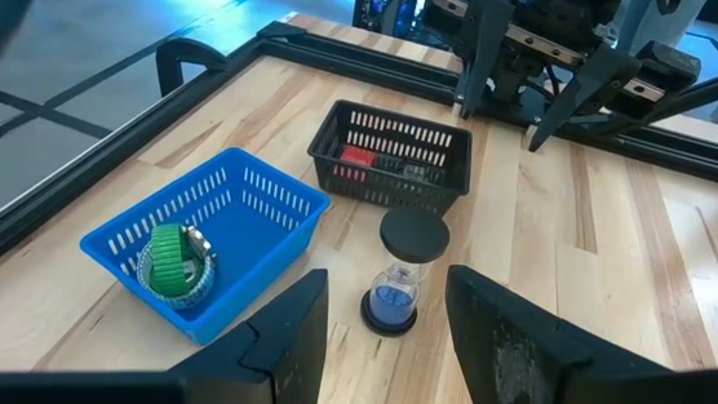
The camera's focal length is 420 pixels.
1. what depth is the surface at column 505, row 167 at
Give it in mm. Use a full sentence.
The camera sees the surface at column 505, row 167 at a depth of 515 mm.
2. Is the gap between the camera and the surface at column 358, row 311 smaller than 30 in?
yep
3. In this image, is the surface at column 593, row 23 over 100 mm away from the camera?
yep
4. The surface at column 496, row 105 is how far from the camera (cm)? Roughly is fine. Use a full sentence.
From the lens, the surface at column 496, row 105 is about 58 cm away.
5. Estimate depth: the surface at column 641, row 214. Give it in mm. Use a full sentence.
The camera sees the surface at column 641, row 214 at a depth of 482 mm.
